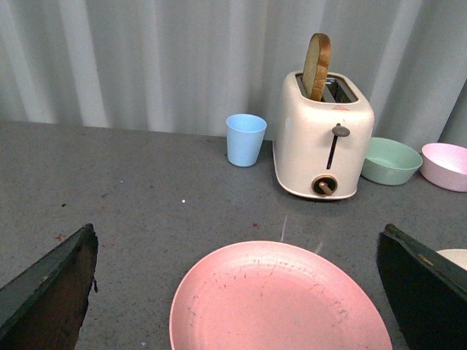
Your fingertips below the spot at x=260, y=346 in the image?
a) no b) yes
a
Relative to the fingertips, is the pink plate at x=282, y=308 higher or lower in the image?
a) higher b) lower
b
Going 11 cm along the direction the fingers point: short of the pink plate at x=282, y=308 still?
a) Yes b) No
a
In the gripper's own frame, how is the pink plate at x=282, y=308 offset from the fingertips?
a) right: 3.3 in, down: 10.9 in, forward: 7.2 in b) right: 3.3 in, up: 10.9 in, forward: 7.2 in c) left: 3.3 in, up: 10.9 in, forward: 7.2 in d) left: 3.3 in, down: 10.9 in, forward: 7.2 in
a
